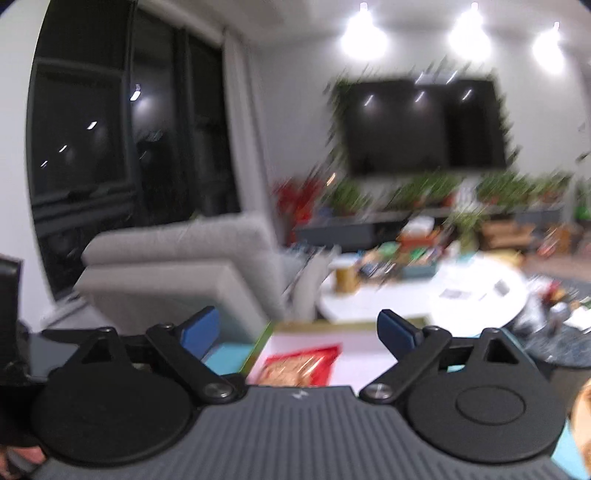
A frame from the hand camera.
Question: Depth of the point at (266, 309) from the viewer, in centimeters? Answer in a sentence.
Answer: In this image, the depth of the point at (266, 309) is roughly 63 centimetres.

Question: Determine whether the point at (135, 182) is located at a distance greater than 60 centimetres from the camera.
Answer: Yes.

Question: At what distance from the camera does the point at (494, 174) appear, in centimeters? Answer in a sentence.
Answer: The camera sees the point at (494, 174) at a depth of 198 centimetres.

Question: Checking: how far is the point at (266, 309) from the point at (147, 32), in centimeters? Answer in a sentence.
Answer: The distance from the point at (266, 309) to the point at (147, 32) is 196 centimetres.

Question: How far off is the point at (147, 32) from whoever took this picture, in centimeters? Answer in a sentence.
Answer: From the viewpoint of this photo, the point at (147, 32) is 123 centimetres away.

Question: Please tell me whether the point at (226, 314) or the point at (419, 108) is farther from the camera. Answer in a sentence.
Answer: For the point at (226, 314) versus the point at (419, 108), the deeper object is the point at (419, 108).

